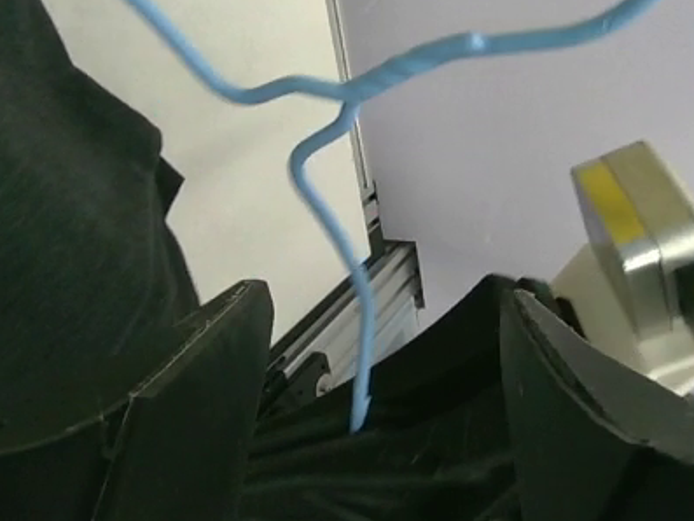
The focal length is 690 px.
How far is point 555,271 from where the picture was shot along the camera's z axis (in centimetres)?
75.0

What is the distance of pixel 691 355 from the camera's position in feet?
0.602

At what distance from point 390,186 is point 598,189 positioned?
2.028 feet

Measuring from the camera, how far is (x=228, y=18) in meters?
0.530

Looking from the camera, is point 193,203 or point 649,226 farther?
point 193,203

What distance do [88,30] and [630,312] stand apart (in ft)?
1.231

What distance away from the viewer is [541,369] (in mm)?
104

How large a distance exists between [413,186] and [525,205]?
0.429 ft

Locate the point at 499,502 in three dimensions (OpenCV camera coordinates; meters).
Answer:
(0.046, 0.072, 0.206)

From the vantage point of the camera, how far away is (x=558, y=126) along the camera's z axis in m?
0.663

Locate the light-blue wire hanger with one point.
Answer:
[359, 91]

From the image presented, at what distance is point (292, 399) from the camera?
25.45 inches

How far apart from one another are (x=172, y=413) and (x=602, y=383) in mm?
57

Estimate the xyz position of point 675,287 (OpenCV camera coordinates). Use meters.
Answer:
(0.085, 0.007, 0.172)

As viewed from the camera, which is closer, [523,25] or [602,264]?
[602,264]

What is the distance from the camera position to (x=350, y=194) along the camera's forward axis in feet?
2.320

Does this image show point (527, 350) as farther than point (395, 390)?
No

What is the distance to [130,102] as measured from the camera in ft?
1.519
